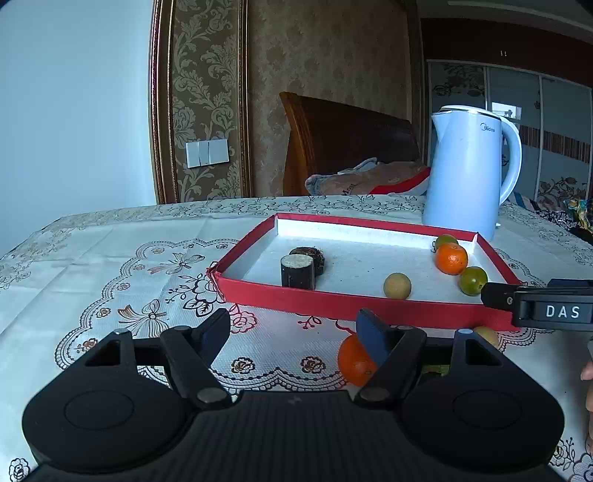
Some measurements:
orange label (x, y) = orange label not found
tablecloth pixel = (111, 260)
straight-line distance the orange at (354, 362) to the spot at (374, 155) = 1776 millimetres
